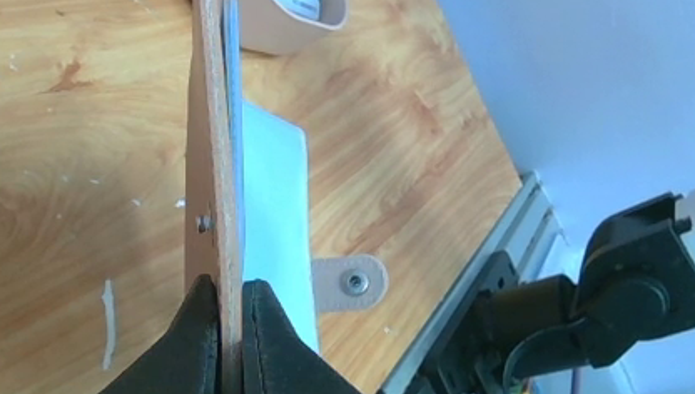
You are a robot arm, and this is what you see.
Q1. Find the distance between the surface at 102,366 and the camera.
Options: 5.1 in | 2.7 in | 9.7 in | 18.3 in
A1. 9.7 in

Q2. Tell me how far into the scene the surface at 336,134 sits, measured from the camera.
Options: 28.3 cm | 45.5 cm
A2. 45.5 cm

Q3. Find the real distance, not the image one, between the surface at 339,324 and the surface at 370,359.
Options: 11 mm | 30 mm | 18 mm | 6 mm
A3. 30 mm

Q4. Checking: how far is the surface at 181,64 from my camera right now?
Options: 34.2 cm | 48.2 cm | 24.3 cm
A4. 34.2 cm

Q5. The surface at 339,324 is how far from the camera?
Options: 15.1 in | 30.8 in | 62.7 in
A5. 15.1 in

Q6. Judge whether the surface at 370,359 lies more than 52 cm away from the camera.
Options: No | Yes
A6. No

